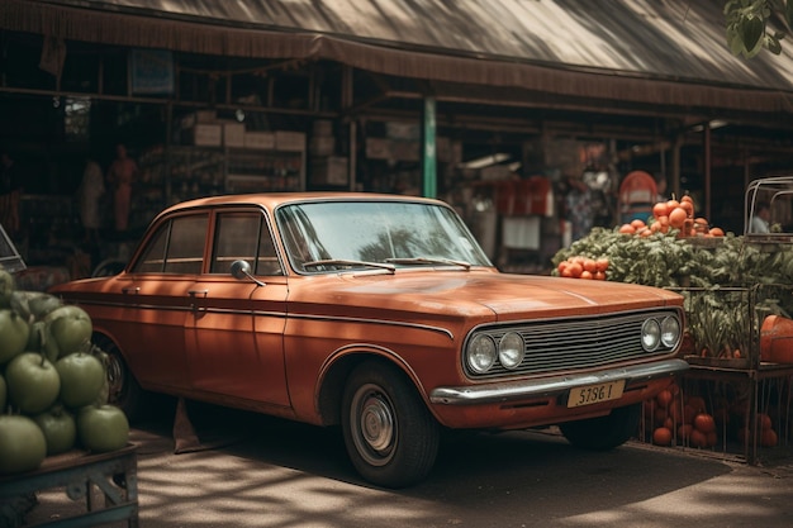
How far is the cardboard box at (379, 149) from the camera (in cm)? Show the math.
Edges: (365, 148), (389, 148)
Physical size ≈ 31.2 cm
Size in the image = 389 - 365 = 24 px
Focal length ≈ 1040 px
Distance = focal length * physical size / size in the image = 1040 * 31.2 / 24 = 1352.0 cm
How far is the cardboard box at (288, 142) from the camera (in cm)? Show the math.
Edges: (275, 140), (305, 142)
Physical size ≈ 38.7 cm
Size in the image = sqrt((305 - 275)^2 + (142 - 140)^2) = 30 px
Distance = focal length * physical size / size in the image = 1040 * 38.7 / 30 = 1341.6 cm
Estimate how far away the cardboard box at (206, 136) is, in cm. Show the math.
Edges: (194, 134), (221, 134)
Physical size ≈ 33.1 cm
Size in the image = 221 - 194 = 27 px
Distance = focal length * physical size / size in the image = 1040 * 33.1 / 27 = 1275.0 cm
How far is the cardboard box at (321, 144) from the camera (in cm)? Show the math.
Edges: (308, 145), (334, 145)
Physical size ≈ 32.5 cm
Size in the image = 334 - 308 = 26 px
Distance = focal length * physical size / size in the image = 1040 * 32.5 / 26 = 1300.0 cm
